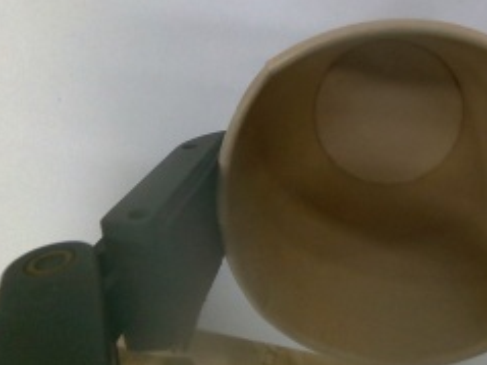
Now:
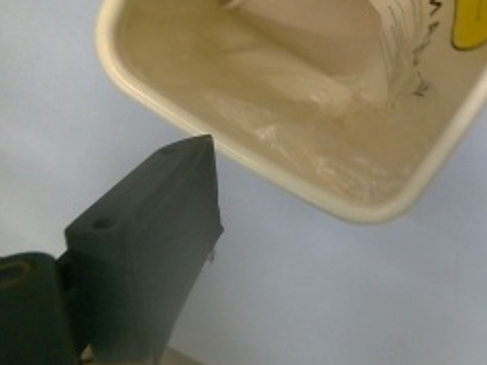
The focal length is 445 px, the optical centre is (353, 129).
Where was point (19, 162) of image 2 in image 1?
out of view
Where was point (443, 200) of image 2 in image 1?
out of view
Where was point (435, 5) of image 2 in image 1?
out of view
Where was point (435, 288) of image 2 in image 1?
out of view
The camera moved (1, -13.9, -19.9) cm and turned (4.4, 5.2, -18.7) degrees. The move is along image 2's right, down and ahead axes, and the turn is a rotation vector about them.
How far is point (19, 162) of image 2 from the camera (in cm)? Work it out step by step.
Same point in image 1: out of view, so can't triangulate
Estimated depth ≈ 34.3 cm
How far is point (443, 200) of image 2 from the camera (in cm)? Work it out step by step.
Same point in image 1: out of view, so can't triangulate
Estimated depth ≈ 34.9 cm
